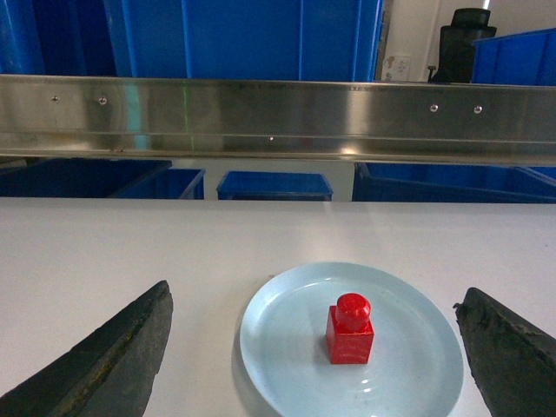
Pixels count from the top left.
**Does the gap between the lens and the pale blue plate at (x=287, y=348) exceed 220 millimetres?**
yep

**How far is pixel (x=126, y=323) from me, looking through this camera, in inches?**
roughly 3.1 inches

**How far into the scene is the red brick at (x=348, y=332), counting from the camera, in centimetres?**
roughly 27.7 centimetres

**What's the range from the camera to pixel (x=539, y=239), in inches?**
roughly 19.2 inches

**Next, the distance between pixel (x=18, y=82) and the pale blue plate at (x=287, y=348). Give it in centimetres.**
roughly 44.5 centimetres

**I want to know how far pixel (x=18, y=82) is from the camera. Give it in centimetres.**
roughly 42.1 centimetres

